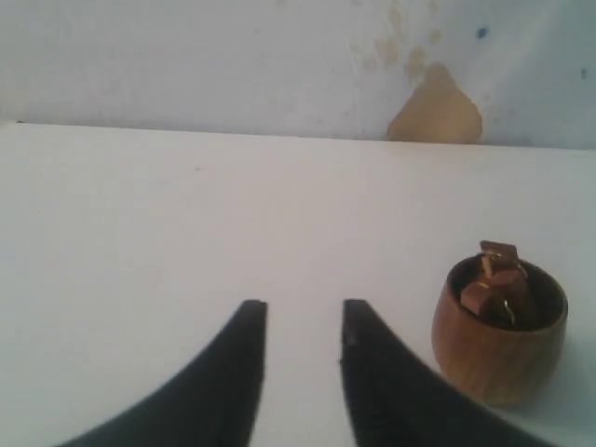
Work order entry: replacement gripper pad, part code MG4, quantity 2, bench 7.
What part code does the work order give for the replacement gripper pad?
The part code is MG4.

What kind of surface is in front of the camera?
It is a plain white flat surface, like a tabletop.

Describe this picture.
A brown round container with a brown object inside stands at the right of a mostly empty white surface, with a pale wall behind it and dark gripper fingers at the bottom.

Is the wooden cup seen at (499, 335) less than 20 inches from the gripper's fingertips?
Yes

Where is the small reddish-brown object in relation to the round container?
It is inside the round container, sticking up a little above the rim.

